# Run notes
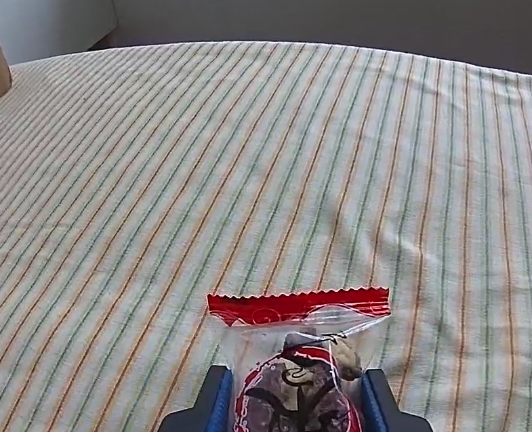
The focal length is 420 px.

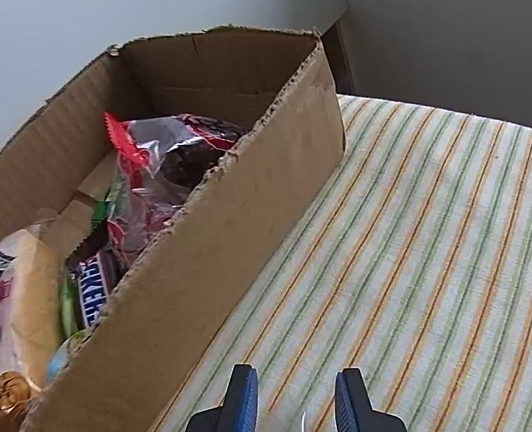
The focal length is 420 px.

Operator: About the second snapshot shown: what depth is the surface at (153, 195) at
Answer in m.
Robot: 0.161 meters
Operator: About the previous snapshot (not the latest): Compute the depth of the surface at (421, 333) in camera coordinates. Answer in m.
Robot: 0.129 meters
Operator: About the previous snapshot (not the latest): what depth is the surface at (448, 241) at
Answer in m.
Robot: 0.156 meters
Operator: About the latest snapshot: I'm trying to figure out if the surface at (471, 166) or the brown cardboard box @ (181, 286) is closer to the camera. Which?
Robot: the brown cardboard box @ (181, 286)
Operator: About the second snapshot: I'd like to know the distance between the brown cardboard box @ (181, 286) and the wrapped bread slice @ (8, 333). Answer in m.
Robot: 0.078 meters
